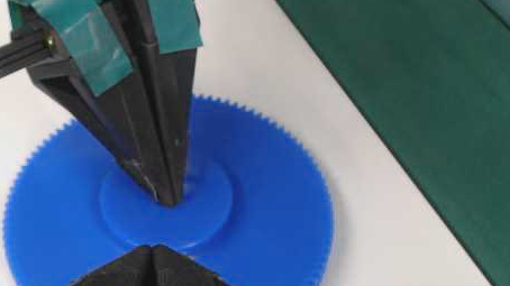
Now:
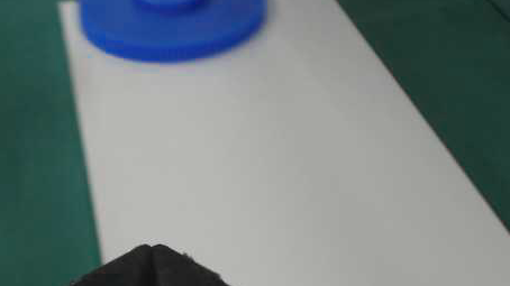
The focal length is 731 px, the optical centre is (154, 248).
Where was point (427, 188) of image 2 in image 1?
[260, 57]
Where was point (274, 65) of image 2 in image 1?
out of view
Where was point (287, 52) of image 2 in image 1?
out of view
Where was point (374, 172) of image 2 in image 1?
[207, 46]
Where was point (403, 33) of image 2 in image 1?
out of view
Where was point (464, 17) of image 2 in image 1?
out of view
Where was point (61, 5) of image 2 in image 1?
out of view
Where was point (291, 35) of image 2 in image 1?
out of view
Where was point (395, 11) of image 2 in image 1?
out of view
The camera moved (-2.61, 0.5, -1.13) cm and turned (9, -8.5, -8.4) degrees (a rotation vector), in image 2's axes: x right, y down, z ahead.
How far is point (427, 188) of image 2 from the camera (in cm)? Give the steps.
Same point in image 1: (260, 57)
Lens distortion: small
Corrected for the turn = (260, 57) rotated by (-9, 8.5, 8.4) degrees = (388, 197)
Shift in x = 388 - 427 = -39 px
Pixels from centre = 388 - 154 = 234 px
Depth = (focal length * move right - pixels from centre * move ahead) / shift = (731 * (-2.61) - 234 * (-1.13)) / (-39) = (-1907.91 - (-264.42)) / (-39) = -1643.49 / (-39) = 42.1 cm
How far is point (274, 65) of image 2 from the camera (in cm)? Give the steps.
Same point in image 1: out of view, so can't triangulate
Estimated depth: about 52.0 cm
